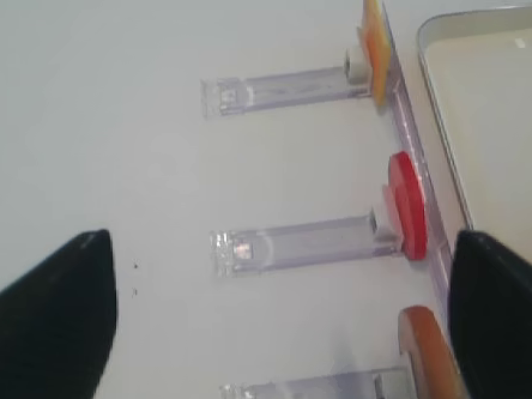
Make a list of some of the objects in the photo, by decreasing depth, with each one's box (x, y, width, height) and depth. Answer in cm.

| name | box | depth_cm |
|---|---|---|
| clear plastic tube | [201, 66, 169, 53] | 53.7 |
| clear plastic tube | [211, 212, 189, 65] | 46.5 |
| red disc | [388, 152, 40, 108] | 40.5 |

